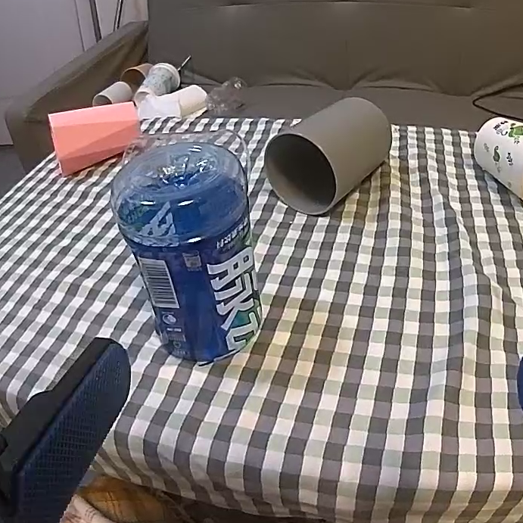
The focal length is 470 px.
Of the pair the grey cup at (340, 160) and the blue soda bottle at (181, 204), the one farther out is the grey cup.
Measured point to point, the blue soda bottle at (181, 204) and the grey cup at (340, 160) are 6.5 inches apart.
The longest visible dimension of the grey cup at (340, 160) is 4.5 inches.
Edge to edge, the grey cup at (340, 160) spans 2.6 inches.
